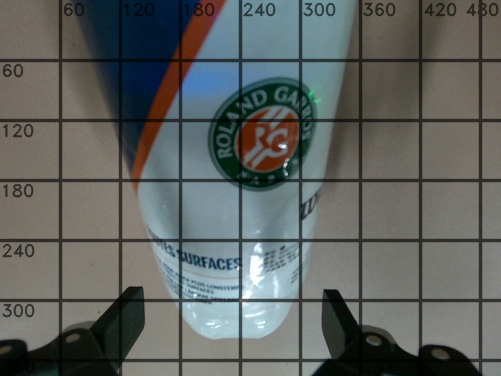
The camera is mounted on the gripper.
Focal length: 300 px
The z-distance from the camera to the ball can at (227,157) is 7.5 cm.
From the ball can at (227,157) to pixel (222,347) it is 29.3 cm.
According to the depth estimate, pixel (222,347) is 31.2 cm from the camera.
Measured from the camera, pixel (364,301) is 25.7 cm away.
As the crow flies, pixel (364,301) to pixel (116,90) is 25.3 cm.
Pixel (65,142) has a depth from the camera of 15.2 cm.
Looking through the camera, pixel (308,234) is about 10.9 cm away.
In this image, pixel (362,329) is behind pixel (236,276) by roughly 2.0 cm.
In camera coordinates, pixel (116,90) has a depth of 7.4 cm.
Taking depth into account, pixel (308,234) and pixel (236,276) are 2.9 cm apart.
